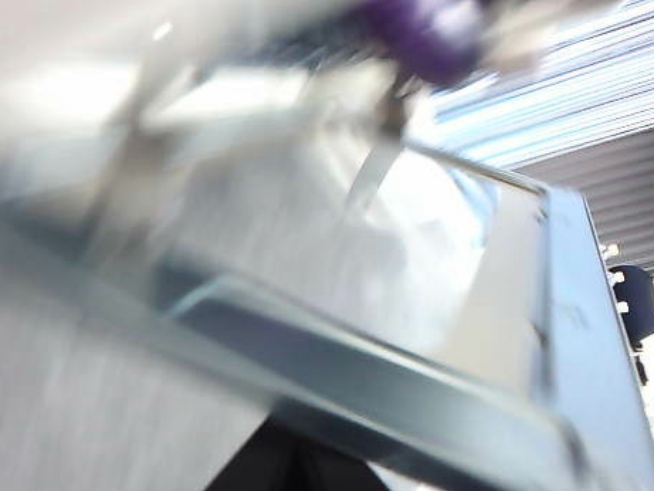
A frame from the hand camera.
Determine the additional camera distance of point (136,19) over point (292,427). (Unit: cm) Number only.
4.7
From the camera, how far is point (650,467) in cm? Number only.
14.1
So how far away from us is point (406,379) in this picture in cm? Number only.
12.1
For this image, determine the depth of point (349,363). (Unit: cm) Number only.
12.1
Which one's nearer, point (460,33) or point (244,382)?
point (244,382)
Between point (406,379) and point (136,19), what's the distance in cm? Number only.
10.4
